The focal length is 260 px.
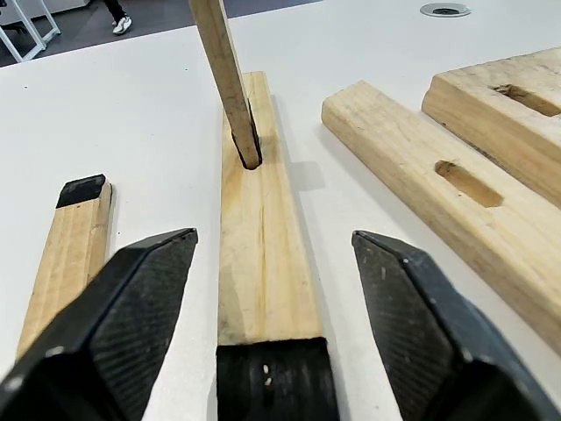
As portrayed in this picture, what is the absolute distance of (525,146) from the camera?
0.442ft

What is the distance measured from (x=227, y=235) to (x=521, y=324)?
0.120m

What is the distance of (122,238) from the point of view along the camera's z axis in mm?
149

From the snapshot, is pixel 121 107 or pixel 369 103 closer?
pixel 369 103

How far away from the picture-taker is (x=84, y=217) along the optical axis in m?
0.145

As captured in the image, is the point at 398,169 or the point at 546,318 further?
the point at 398,169

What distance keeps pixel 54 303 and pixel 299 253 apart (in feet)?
0.351

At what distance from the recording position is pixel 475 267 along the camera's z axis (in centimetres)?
11.4

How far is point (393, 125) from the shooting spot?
15.4 centimetres

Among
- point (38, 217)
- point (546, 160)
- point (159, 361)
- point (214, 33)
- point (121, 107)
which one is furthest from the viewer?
point (121, 107)

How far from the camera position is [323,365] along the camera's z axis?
0.259 ft

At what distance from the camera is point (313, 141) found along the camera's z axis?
0.608 ft

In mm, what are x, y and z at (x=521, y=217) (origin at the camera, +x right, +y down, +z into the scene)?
(98, -3, 107)

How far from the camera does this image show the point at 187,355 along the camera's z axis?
4.23 inches

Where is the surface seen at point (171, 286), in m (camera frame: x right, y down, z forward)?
(-0.033, 0.019, 0.080)

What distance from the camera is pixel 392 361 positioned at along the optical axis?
6.9 cm

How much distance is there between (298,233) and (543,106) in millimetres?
162

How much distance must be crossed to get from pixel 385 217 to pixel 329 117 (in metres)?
0.085

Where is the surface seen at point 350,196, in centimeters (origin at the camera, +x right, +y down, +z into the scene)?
(4.0, -1.6, 15.1)

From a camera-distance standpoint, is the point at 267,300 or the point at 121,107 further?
the point at 121,107

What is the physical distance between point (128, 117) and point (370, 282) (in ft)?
0.809

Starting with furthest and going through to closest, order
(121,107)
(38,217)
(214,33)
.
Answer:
(121,107) → (38,217) → (214,33)

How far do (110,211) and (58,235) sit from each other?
0.030 meters
